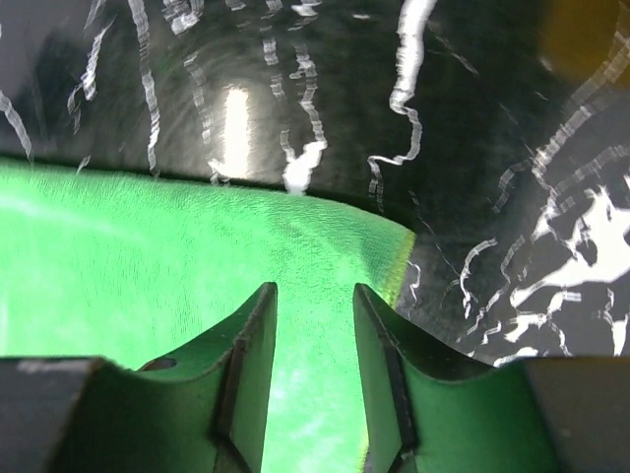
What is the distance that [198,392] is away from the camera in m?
0.05

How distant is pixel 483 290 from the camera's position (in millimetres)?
172

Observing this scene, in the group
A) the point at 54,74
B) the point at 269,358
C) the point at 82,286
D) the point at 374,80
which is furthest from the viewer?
the point at 82,286

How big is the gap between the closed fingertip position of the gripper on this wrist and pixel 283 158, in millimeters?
58

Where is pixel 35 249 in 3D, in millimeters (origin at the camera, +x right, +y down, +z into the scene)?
(-151, 5, 203)

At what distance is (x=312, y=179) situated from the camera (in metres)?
0.17

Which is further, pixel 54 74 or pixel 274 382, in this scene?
pixel 274 382

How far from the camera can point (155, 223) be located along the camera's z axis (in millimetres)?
187

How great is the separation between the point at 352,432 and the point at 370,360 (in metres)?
0.14

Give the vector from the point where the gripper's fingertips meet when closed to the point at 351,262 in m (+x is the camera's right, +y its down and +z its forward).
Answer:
(0.017, -0.009, 0.027)

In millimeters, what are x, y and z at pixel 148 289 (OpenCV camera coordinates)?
(-86, 24, 193)

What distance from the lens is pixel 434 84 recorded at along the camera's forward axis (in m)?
0.14

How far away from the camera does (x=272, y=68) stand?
5.88 inches

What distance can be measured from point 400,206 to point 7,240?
207 millimetres

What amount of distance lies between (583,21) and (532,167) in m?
0.05

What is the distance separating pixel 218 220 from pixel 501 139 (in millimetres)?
125

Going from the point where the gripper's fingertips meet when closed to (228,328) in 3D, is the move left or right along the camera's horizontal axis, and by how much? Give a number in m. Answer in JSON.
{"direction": "left", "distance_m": 0.021}

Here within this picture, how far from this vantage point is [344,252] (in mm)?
175

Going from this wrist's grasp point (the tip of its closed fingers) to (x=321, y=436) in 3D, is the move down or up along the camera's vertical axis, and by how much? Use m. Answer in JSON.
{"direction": "down", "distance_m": 0.095}

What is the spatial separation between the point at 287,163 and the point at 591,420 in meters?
0.15

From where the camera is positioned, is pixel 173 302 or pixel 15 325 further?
pixel 15 325

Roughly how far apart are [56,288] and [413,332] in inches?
7.88

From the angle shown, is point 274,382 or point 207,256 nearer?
point 207,256

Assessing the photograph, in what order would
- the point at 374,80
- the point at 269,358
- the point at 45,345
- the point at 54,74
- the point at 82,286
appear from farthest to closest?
1. the point at 45,345
2. the point at 82,286
3. the point at 54,74
4. the point at 374,80
5. the point at 269,358

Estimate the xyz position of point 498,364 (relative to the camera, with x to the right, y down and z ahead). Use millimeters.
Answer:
(88, 60, 187)

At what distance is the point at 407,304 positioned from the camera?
18.3 centimetres

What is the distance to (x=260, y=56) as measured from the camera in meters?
0.15
